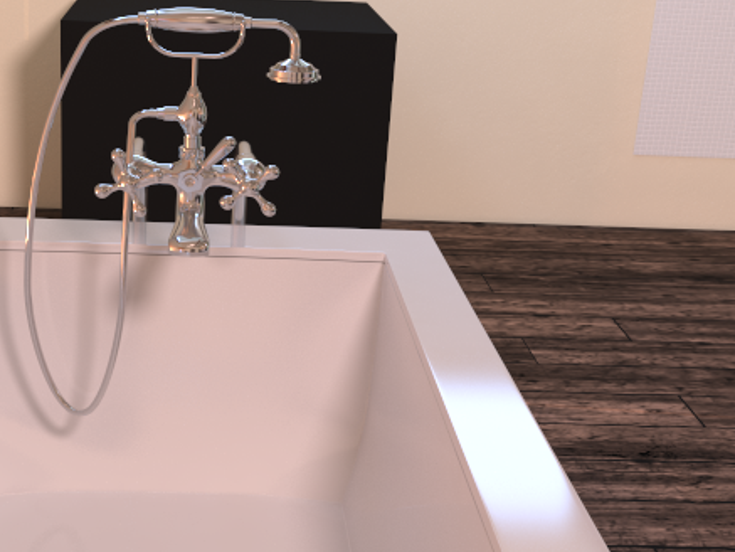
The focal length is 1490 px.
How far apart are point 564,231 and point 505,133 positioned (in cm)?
40

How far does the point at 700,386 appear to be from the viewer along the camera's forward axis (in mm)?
3755

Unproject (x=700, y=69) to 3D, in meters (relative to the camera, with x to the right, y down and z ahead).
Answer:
(1.13, -0.70, 5.21)

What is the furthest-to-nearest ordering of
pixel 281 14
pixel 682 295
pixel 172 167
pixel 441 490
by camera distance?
pixel 682 295 → pixel 281 14 → pixel 172 167 → pixel 441 490

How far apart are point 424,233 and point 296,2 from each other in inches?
93.1

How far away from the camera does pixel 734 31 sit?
17.0 ft

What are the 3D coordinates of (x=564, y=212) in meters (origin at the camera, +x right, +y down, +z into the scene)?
(0.69, -0.22, 5.33)

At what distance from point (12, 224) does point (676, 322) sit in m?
2.46

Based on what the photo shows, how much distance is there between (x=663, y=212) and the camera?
17.6 ft

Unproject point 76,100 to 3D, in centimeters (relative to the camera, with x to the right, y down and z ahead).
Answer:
(-76, -46, 392)

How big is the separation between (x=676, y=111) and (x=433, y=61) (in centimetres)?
87

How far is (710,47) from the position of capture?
17.0 ft

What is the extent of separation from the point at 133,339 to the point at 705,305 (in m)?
2.61

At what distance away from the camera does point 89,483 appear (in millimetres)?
2218

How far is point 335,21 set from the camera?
417 centimetres

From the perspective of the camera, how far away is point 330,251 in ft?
7.34

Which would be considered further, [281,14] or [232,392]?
[281,14]

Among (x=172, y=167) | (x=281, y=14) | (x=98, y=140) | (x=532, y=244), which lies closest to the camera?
(x=172, y=167)

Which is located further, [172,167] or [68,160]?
[68,160]

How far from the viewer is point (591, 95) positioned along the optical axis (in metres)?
5.20

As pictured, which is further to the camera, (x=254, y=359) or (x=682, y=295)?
(x=682, y=295)

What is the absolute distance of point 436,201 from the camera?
17.3 ft

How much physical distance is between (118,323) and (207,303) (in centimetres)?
23
